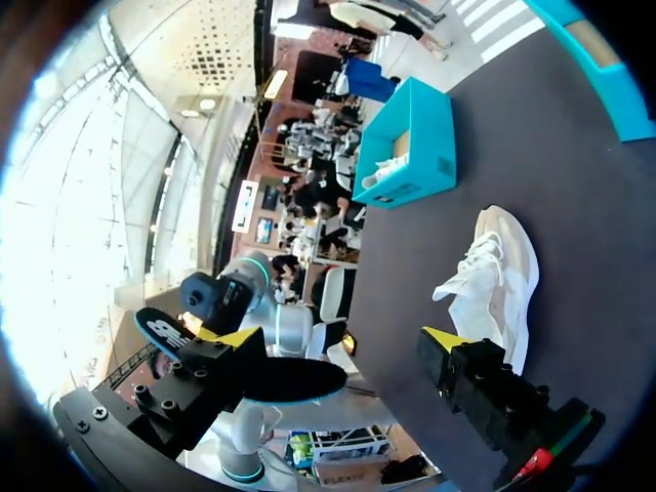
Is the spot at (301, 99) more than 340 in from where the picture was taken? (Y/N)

N.

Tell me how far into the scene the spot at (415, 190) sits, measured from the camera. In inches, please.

20.8 in.

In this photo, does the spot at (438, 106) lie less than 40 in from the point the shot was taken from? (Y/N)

Y.

